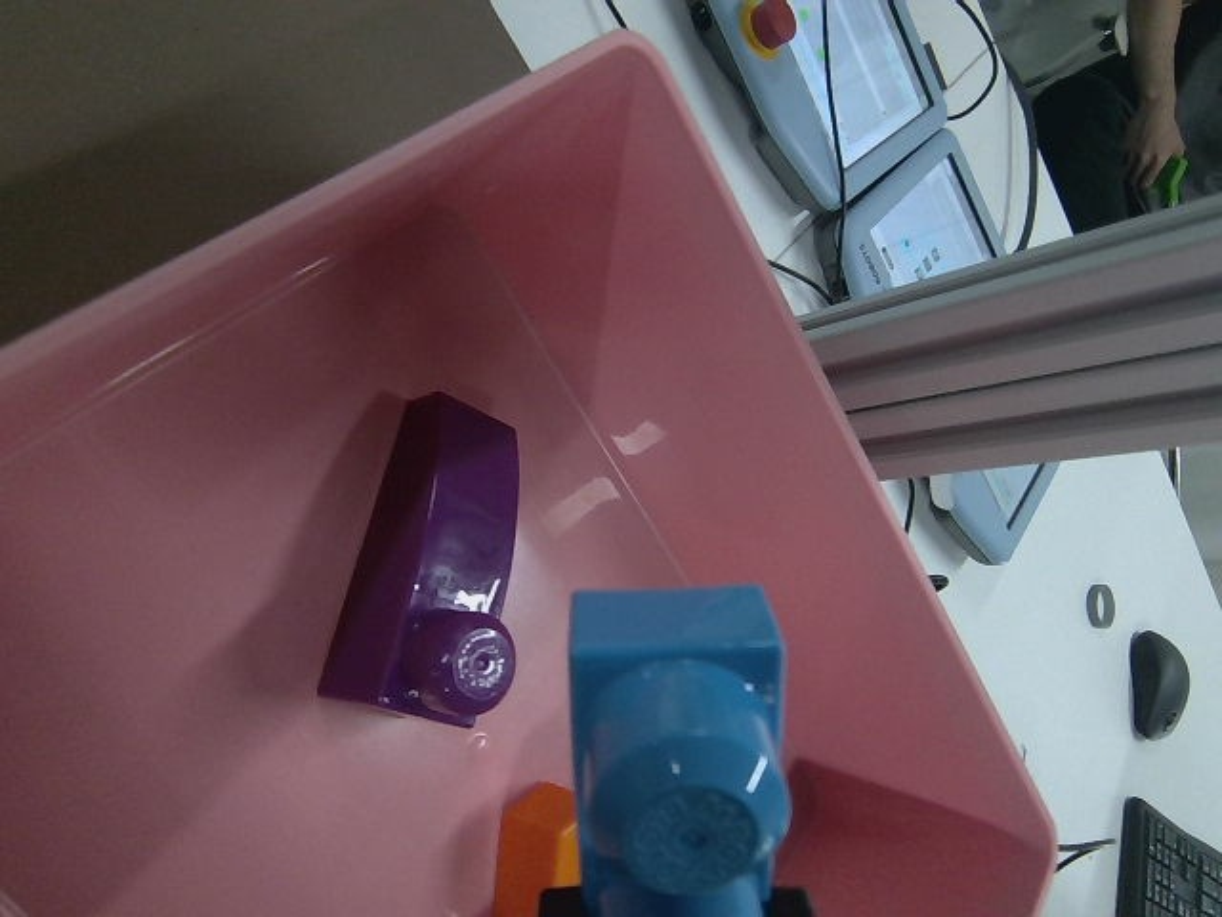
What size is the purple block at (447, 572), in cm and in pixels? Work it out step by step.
Real size ≈ 9.3 cm
Edges: (405, 714), (494, 421)
Size in the image = sqrt((494 - 405)^2 + (714 - 421)^2) = 306 px
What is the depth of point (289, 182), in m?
0.271
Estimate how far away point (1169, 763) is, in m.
0.943
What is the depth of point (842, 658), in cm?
33.5
